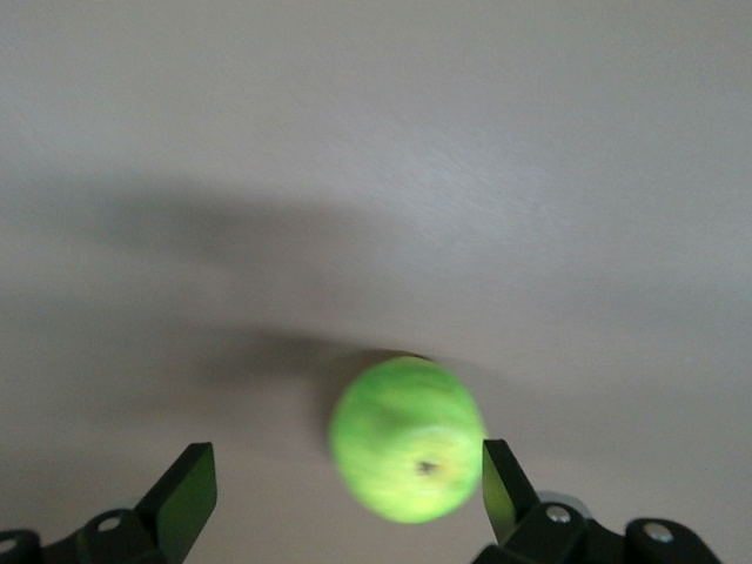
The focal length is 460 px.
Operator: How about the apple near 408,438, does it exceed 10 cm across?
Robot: nope
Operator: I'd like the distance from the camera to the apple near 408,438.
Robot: approx. 20.1 cm
